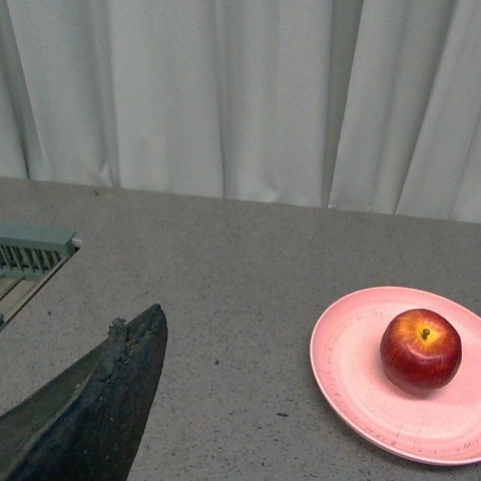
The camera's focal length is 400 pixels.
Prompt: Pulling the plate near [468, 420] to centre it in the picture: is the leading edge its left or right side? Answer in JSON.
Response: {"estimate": "left"}

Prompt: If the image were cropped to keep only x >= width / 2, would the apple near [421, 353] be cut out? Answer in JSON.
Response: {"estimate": "no"}

